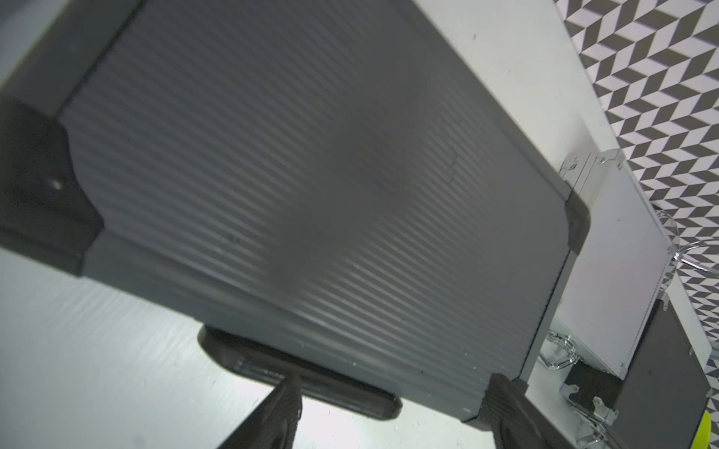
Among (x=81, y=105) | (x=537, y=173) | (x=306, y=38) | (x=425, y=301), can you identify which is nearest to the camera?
(x=81, y=105)

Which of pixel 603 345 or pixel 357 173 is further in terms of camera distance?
pixel 603 345

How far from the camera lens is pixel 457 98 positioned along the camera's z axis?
0.583ft

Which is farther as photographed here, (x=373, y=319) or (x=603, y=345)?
(x=603, y=345)

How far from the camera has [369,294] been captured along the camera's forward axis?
15.9 centimetres

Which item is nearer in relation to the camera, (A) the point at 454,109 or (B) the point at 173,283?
(B) the point at 173,283

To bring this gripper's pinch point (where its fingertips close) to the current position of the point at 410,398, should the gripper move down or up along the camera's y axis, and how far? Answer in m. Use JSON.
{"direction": "down", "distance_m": 0.059}

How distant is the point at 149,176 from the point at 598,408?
539mm

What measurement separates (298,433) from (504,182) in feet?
0.94

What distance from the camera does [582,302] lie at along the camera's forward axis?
312 millimetres

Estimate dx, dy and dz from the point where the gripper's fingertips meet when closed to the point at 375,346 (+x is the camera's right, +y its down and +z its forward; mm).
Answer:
(5, 21, 66)

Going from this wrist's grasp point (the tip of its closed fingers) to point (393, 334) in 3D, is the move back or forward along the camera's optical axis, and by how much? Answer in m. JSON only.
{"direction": "forward", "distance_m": 0.071}

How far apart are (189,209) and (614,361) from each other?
0.52 m

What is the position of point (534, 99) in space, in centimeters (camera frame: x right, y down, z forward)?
(24.1, -17.4, 36.2)

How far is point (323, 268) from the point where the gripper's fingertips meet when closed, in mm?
65

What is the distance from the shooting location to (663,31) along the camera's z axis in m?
0.32

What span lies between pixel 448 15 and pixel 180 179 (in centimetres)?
33.0

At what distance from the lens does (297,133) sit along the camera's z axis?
139 mm

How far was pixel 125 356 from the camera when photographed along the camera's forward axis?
190mm

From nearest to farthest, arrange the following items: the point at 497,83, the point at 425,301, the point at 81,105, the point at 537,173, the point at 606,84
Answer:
the point at 81,105
the point at 425,301
the point at 537,173
the point at 497,83
the point at 606,84

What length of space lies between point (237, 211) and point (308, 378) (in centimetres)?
9.3

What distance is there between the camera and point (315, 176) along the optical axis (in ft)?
0.47

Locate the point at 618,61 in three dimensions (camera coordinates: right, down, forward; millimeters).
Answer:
(364, -227, 364)

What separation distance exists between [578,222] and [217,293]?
0.971 ft

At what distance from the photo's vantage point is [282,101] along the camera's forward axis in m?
0.14

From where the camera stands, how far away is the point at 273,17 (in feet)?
0.43

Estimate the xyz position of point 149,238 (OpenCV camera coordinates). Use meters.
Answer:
(-0.099, 0.004, 0.114)
